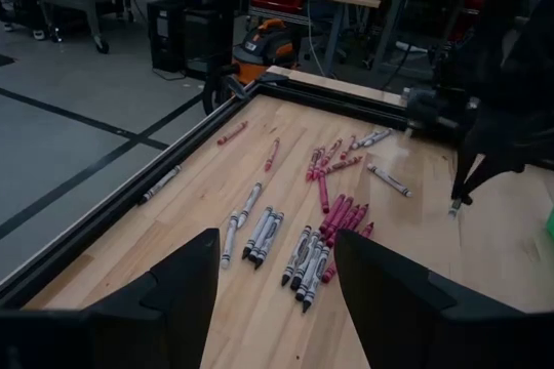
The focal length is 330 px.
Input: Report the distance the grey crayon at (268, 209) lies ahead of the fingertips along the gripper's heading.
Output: roughly 11.3 inches
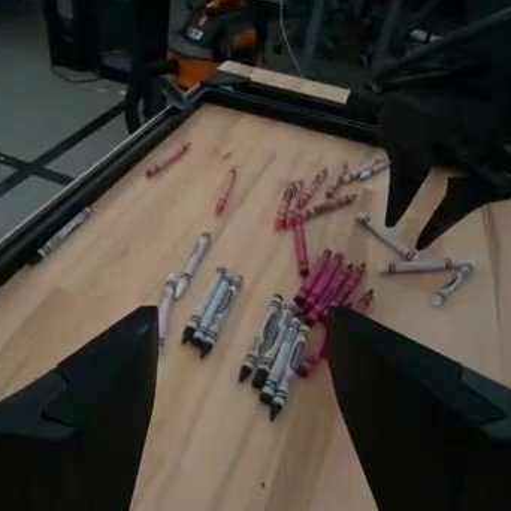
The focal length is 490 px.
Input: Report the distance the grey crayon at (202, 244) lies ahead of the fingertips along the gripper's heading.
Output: roughly 12.7 inches
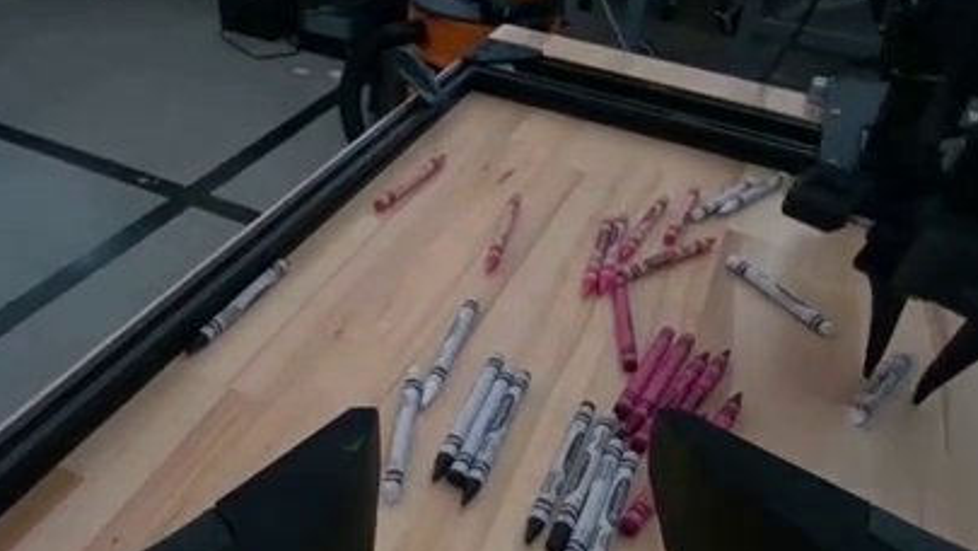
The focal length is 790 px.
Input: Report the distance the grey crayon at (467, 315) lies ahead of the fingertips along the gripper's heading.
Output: roughly 12.8 inches
